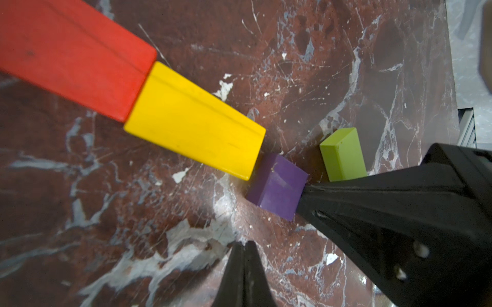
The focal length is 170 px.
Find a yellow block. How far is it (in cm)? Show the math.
Pixel: (178, 117)
Endpoints: (139, 95), (258, 152)
Size in pixels = √((258 − 139)² + (152 − 95)²) = 132 px
Actual size ≈ 5.8 cm
Distance from the camera = focal length × actual size / size in pixels = 170 × 5.8 / 132 = 7.5 cm
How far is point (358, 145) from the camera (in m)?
0.140
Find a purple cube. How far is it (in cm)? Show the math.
Pixel: (277, 187)
Endpoints: (268, 210), (289, 161)
Size in pixels = √((289 − 268)² + (210 − 161)²) = 53 px
Actual size ≈ 3.0 cm
Distance from the camera = focal length × actual size / size in pixels = 170 × 3.0 / 53 = 9.6 cm
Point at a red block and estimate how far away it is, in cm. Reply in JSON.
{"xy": [65, 49], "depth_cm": 5.5}
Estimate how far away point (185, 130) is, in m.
0.074
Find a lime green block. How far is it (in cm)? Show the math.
Pixel: (340, 146)
Endpoints: (323, 159), (361, 150)
Size in pixels = √((361 − 323)² + (159 − 150)²) = 39 px
Actual size ≈ 3.2 cm
Distance from the camera = focal length × actual size / size in pixels = 170 × 3.2 / 39 = 13.9 cm
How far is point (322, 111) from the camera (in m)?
0.139
